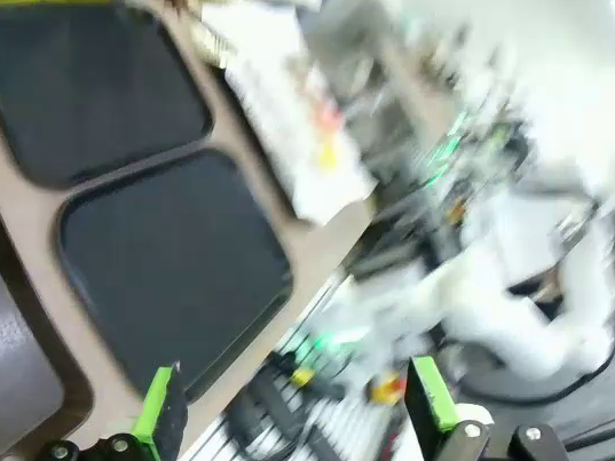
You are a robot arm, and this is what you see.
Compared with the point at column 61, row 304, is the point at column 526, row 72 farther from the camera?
yes

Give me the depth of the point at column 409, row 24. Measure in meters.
~3.250 metres

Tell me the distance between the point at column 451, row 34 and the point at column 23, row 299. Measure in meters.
~3.726 metres

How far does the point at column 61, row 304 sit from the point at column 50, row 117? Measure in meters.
~0.217 metres

